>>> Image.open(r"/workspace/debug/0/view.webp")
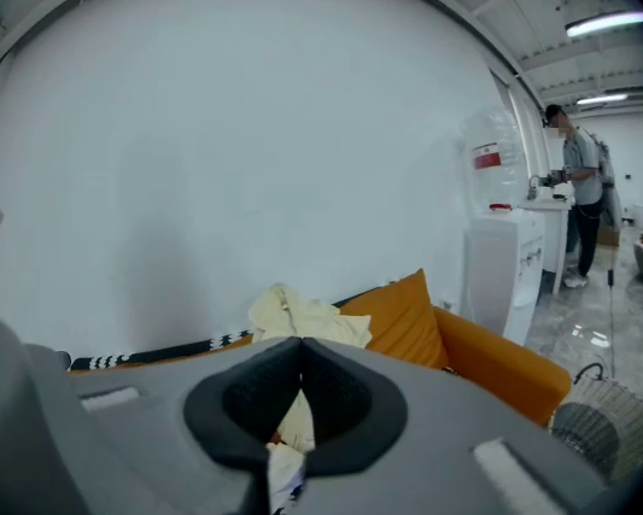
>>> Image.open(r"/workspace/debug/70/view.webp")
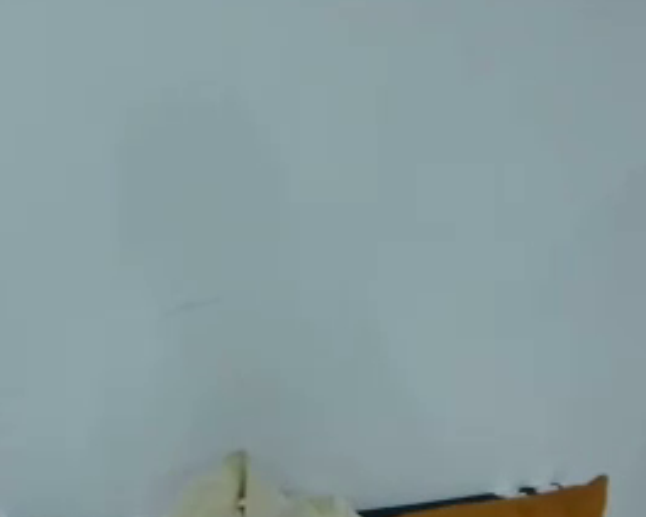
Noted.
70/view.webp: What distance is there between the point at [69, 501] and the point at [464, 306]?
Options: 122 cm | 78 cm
78 cm
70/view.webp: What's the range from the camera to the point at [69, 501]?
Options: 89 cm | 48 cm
48 cm
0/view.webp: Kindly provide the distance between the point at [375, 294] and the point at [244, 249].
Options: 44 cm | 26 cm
44 cm
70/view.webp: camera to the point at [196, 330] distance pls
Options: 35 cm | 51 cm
51 cm
